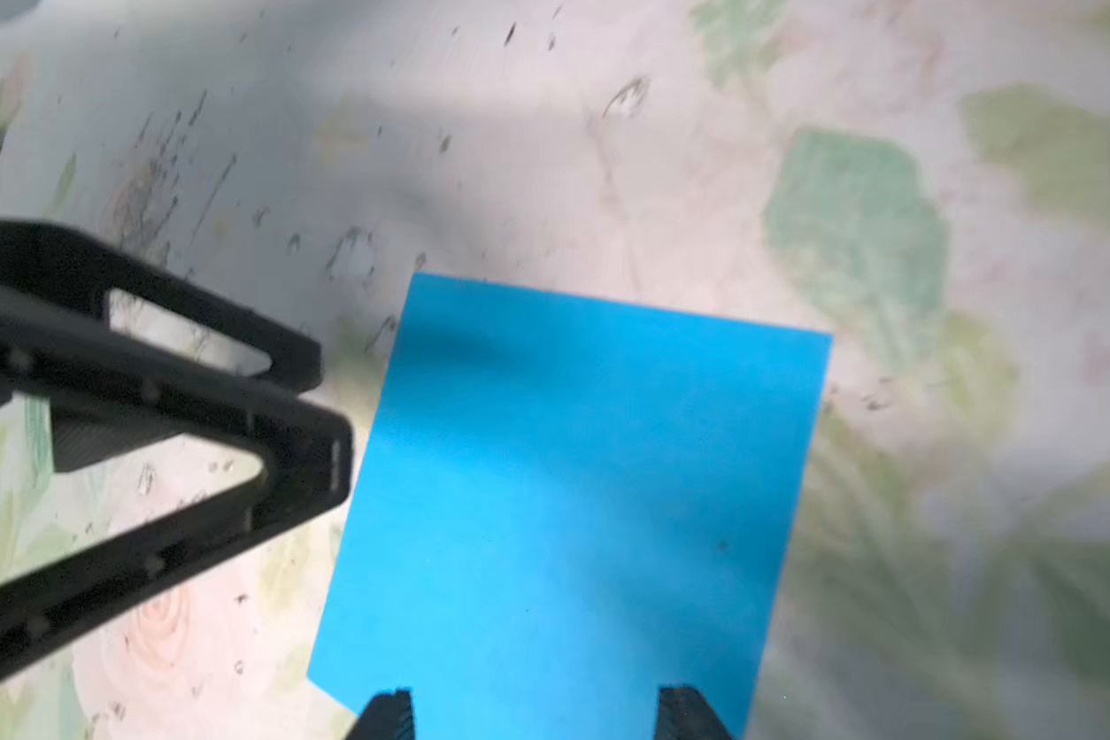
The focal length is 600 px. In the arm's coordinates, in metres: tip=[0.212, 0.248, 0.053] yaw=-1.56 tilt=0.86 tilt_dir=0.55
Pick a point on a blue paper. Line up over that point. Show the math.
Blue paper: pixel (577, 492)
Going straight down, the gripper lands at: (624, 664)
Error right in the picture ≈ -0.011 m
Error up in the picture ≈ 0.035 m
Picture right, in the arm's axes = (cos(yaw), sin(yaw)) = (cos(-1.56), sin(-1.56)) = (0.011, -1.000)
Picture up, in the arm's axes = (-sin(yaw), cos(yaw)) = (1.000, 0.011)
Move = error right × picture right + error up × picture up = -0.011 × (0.011, -1.000) + 0.035 × (1.000, 0.011) = (0.035, 0.011) m
Target = tip + move = (0.212, 0.248) + (0.035, 0.011) = (0.247, 0.259) m
Distance to move = √(0.035² + 0.011²) = 0.037 m
Lined up already (within 0.02 m)? 0.037 ≥ 0.02, so no
